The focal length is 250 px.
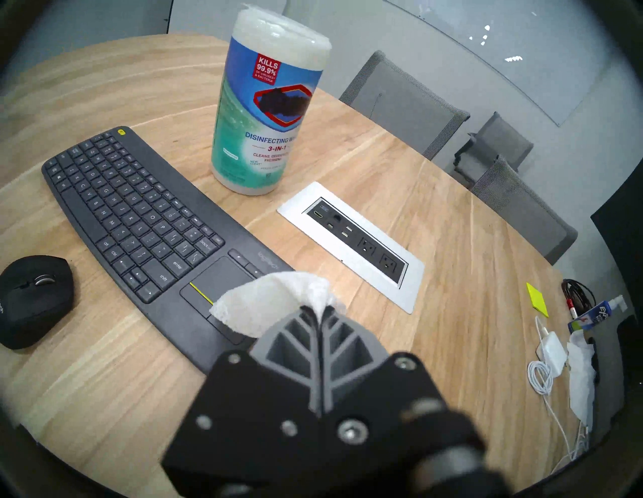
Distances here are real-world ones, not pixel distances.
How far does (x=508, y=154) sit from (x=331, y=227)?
2.281 m

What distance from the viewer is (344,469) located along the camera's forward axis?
40 millimetres

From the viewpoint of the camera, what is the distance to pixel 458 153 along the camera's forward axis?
6.334 feet

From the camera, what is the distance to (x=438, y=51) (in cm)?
177.1

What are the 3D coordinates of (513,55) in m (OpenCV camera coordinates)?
(1.561, -1.502, 1.493)

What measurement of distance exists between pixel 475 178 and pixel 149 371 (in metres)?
2.159

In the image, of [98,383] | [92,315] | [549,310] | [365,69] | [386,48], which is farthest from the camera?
[386,48]

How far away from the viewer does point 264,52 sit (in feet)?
0.690

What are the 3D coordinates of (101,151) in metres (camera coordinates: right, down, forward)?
(-0.280, -0.118, 0.268)

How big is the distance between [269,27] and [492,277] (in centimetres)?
59.5

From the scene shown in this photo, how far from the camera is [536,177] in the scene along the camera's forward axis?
6.257ft

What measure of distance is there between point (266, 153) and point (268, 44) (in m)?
0.121

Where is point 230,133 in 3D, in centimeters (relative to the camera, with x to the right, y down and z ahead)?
(-10.5, -13.1, 28.1)

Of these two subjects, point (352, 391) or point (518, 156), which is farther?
point (518, 156)

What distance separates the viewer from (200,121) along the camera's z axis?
41.7 cm

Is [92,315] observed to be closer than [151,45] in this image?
Yes

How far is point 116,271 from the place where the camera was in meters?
0.208

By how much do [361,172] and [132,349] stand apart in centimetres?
49.9

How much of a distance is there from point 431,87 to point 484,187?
1.724 meters

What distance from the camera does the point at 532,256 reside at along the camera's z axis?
0.697m

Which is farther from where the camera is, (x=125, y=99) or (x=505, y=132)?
(x=505, y=132)

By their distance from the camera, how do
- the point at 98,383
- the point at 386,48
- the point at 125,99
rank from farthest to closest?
the point at 386,48 → the point at 125,99 → the point at 98,383

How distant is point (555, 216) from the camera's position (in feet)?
2.370
